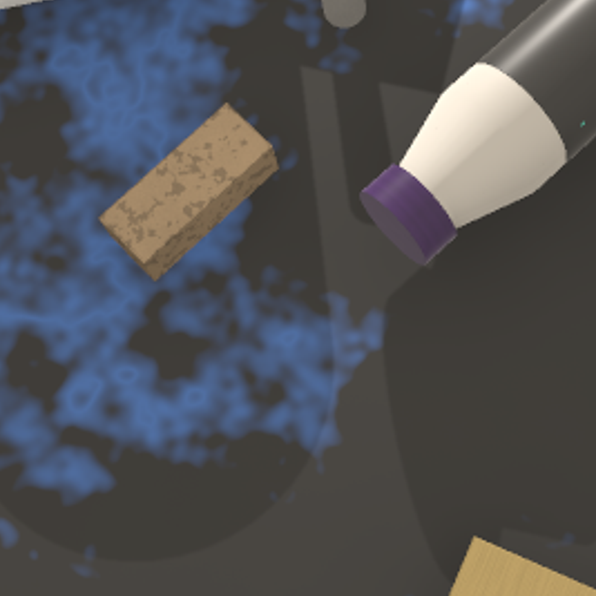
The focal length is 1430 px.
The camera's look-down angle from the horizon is 72 degrees.
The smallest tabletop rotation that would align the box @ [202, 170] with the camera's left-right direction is 44 degrees.
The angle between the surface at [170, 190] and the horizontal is 0 degrees.
